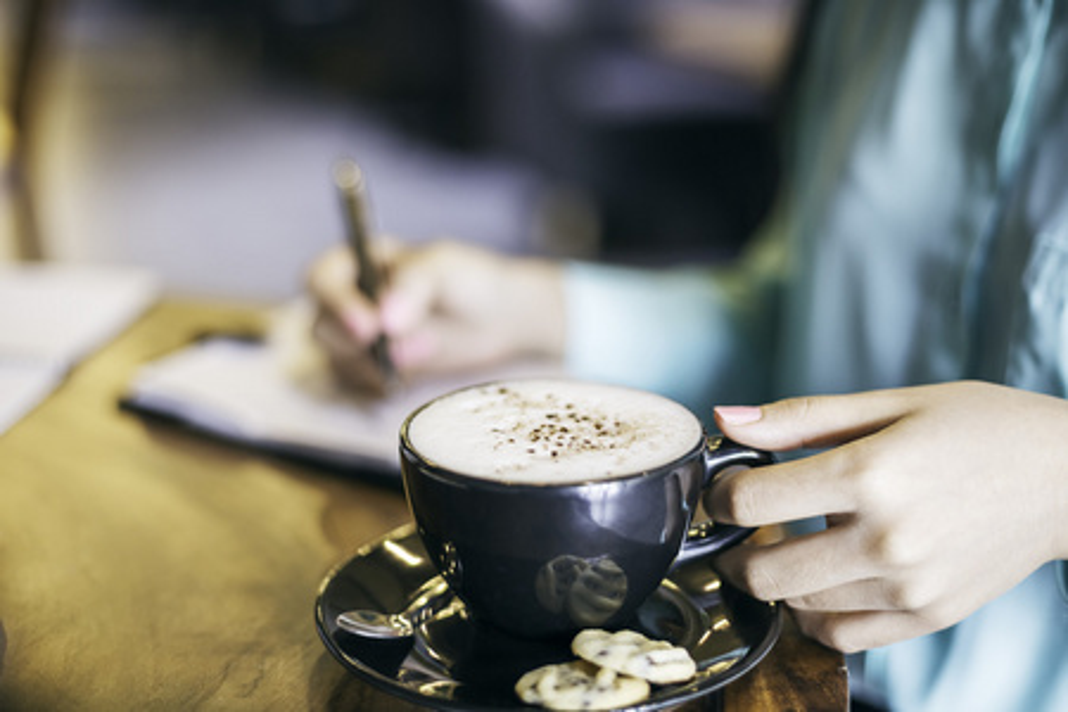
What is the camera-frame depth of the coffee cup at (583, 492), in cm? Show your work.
Opposite edges: (400, 461), (770, 461)
True span parallel to the image plane ≈ 15.4 cm
Apparent span = 770 − 400 = 370 px
Focal length ≈ 1010 px
Depth = focal length × true span ÷ apparent span = 1010 × 15.4 ÷ 370 = 42.0 cm
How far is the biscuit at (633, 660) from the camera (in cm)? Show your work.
Opposite edges: (575, 637), (696, 674)
True span parallel to the image plane ≈ 5.0 cm
Apparent span = √((696 − 575)² + (674 − 637)²) = 127 px
Depth = focal length × true span ÷ apparent span = 1010 × 5.0 ÷ 127 = 39.8 cm
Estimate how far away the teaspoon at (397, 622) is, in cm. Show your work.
Opposite edges: (338, 629), (449, 587)
True span parallel to the image plane ≈ 5.2 cm
Apparent span = √((449 − 338)² + (629 − 587)²) = 119 px
Depth = focal length × true span ÷ apparent span = 1010 × 5.2 ÷ 119 = 44.1 cm
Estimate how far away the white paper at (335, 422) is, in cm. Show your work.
Opposite edges: (124, 398), (563, 376)
True span parallel to the image plane ≈ 33.3 cm
Apparent span = √((563 − 124)² + (398 − 376)²) = 440 px
Depth = focal length × true span ÷ apparent span = 1010 × 33.3 ÷ 440 = 76.4 cm
